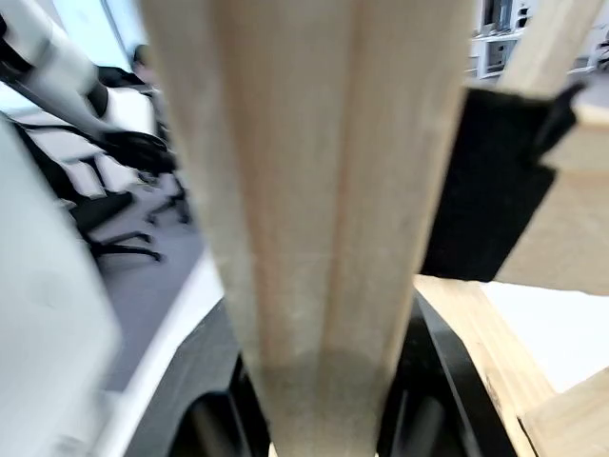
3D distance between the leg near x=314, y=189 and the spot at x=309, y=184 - 1 mm.
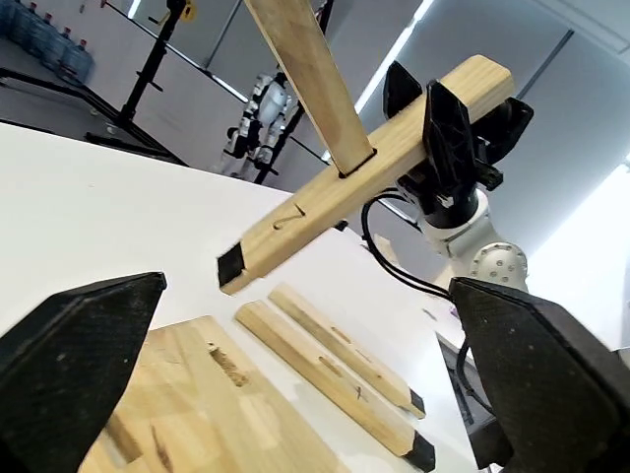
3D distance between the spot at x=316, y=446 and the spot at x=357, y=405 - 103 mm.
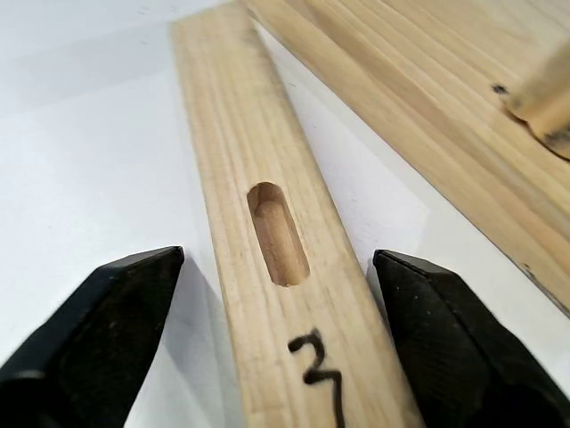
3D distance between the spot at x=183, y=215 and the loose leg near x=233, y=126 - 40 mm.
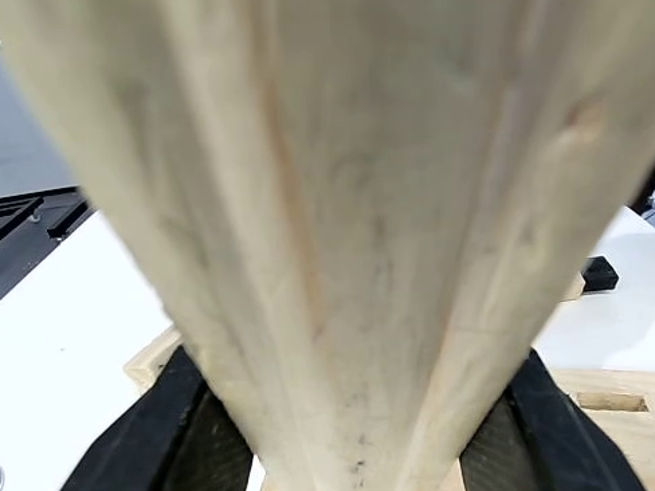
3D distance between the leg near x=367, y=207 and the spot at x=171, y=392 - 43 mm.
